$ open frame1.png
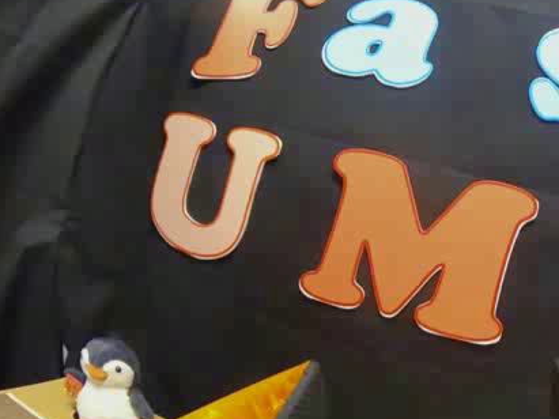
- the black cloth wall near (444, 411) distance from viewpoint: 664 millimeters
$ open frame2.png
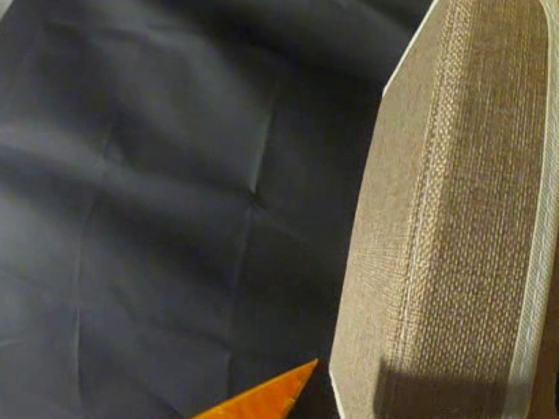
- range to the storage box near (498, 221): 134 millimeters
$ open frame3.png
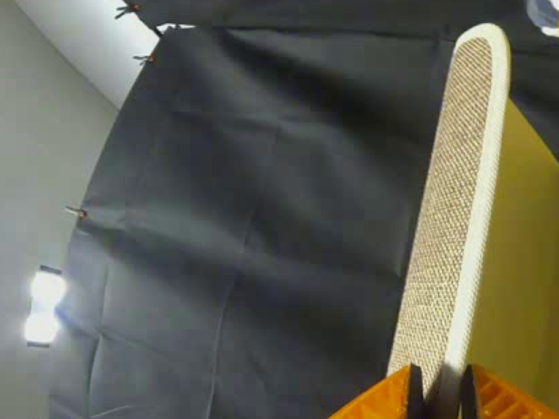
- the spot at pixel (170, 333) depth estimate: 1159 millimeters
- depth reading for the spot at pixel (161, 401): 1134 millimeters
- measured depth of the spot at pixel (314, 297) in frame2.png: 951 millimeters
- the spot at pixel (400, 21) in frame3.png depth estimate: 947 millimeters
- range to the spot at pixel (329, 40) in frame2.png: 925 millimeters
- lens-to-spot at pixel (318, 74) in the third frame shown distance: 1093 millimeters
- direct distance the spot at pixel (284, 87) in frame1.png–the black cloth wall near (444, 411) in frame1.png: 785 millimeters
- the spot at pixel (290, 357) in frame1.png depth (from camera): 798 millimeters
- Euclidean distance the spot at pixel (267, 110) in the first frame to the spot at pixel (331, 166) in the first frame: 213 millimeters
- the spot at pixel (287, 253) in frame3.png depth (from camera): 1059 millimeters
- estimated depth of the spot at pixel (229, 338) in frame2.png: 988 millimeters
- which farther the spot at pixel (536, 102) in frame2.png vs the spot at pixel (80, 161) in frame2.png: the spot at pixel (80, 161) in frame2.png
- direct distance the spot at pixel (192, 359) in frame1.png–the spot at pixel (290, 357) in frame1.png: 239 millimeters
